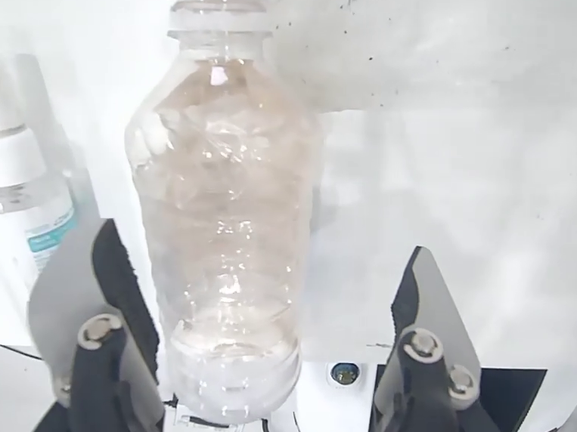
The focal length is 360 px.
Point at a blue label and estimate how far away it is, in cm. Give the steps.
Pixel: (41, 243)
Edge pixels: (30, 250), (75, 219)
Size in the image = √((75 − 30)² + (250 − 219)²) = 55 px
Physical size ≈ 2.3 cm
Depth = focal length × physical size ÷ size in the image = 360 × 2.3 ÷ 55 = 15.1 cm
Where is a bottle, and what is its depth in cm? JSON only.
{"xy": [20, 202], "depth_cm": 14.4}
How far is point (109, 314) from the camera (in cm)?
9.2
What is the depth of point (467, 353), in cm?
9.3
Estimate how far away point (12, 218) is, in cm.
14.4
